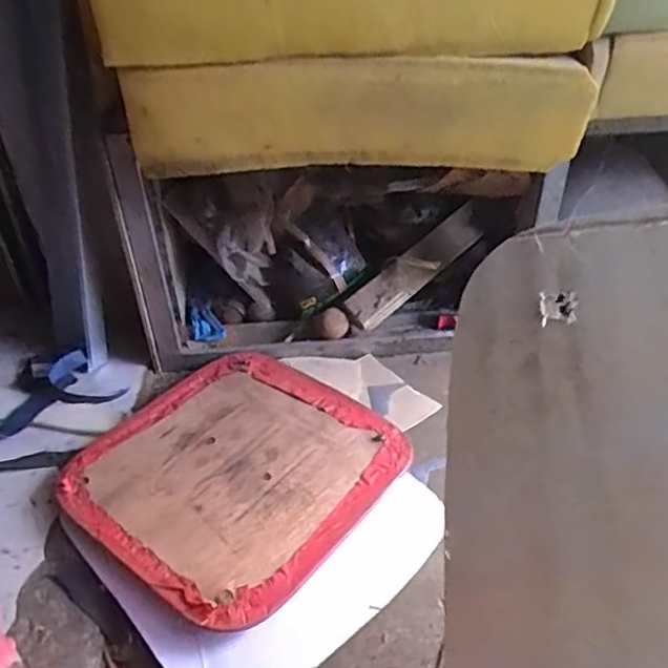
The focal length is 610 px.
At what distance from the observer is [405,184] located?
88.6cm

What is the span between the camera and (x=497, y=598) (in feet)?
0.85

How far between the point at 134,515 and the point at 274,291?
43.7 cm

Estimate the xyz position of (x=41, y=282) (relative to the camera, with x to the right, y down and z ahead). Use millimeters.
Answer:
(-486, -86, 1020)

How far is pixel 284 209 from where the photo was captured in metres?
1.05

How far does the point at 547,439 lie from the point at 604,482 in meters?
0.03

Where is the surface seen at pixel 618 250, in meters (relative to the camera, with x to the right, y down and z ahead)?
(0.136, -0.040, 0.293)

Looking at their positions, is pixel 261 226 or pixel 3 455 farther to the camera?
pixel 261 226

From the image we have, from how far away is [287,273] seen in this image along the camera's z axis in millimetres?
1004

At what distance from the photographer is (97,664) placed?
2.029 feet

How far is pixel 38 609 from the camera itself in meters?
0.65

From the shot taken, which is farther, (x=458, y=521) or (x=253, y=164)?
(x=253, y=164)

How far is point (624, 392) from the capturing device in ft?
0.89

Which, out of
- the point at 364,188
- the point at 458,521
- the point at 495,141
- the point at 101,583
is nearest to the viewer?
the point at 458,521

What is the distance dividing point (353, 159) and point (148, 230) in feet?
0.99

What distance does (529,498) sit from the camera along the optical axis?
270mm

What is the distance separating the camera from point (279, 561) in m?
0.66

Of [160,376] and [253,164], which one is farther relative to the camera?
[160,376]

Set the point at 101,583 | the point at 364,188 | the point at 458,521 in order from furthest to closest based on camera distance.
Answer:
the point at 364,188 → the point at 101,583 → the point at 458,521

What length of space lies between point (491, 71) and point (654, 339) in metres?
0.53

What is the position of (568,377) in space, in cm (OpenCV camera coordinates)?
(10.7, 2.0, 28.1)

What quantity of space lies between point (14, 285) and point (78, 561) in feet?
1.72

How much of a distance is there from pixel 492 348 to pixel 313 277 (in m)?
0.73
